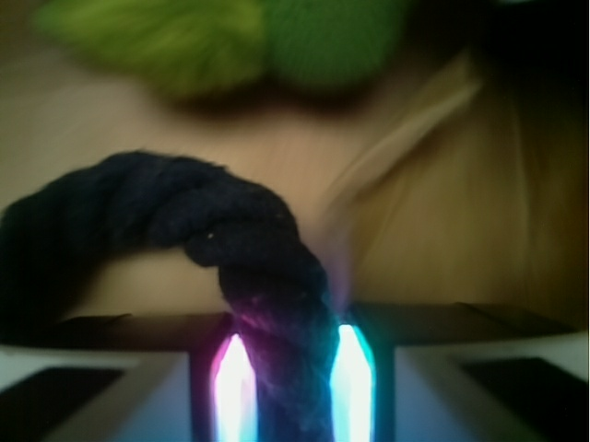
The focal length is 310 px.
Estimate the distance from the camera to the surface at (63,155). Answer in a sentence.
The camera sees the surface at (63,155) at a depth of 8.1 centimeters.
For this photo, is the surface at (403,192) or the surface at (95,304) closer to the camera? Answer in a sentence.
Of the surface at (403,192) and the surface at (95,304), nearest the camera position is the surface at (95,304).
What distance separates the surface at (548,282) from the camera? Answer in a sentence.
The distance between the lens and the surface at (548,282) is 8.0 centimeters.
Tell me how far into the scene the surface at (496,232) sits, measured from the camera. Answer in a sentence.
In camera coordinates, the surface at (496,232) has a depth of 8.5 centimeters.
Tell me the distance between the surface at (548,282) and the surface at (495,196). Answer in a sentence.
distance from the surface at (548,282) to the surface at (495,196) is roughly 2.9 centimeters
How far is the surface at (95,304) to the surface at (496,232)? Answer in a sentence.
Taking depth into account, the surface at (95,304) and the surface at (496,232) are 10.7 centimeters apart.
